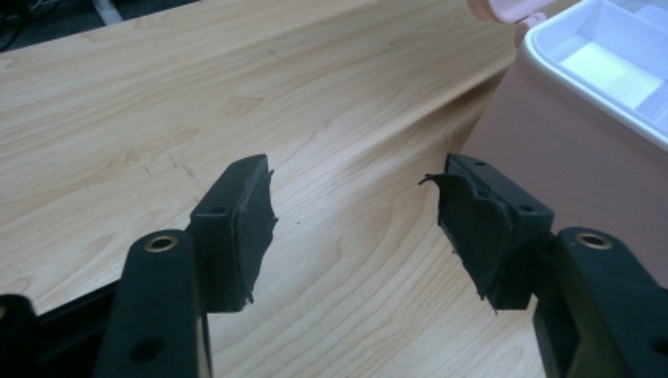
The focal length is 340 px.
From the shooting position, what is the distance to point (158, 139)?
11.28 inches

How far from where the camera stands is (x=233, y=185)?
91 mm

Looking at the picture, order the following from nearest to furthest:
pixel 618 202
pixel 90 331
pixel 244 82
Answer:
pixel 90 331, pixel 618 202, pixel 244 82

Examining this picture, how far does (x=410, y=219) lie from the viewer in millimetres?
269

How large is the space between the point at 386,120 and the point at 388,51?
0.11 meters

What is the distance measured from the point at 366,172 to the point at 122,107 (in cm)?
22.4

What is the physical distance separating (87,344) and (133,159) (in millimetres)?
244

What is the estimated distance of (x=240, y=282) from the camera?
0.08 m

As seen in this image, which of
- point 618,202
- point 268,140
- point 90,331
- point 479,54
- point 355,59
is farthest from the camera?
point 479,54

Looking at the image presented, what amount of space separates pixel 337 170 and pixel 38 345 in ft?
0.78

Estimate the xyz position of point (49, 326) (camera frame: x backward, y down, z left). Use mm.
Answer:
(-63, 26, 53)

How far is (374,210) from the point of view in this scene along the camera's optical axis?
0.27 m

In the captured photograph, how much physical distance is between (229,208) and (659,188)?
0.661 feet

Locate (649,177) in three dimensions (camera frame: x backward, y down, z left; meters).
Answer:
(-0.165, -0.005, -0.155)

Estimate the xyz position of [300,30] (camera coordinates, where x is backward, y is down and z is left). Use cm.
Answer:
(-39.3, -18.2, 3.7)

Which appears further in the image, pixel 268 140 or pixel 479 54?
pixel 479 54

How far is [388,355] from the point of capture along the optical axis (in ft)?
0.70

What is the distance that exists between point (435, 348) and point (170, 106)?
0.958 ft

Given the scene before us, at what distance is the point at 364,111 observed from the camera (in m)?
0.33

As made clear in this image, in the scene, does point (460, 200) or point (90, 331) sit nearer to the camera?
point (90, 331)

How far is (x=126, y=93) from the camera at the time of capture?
312 millimetres

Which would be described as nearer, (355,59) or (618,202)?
(618,202)

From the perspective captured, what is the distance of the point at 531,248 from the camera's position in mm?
79
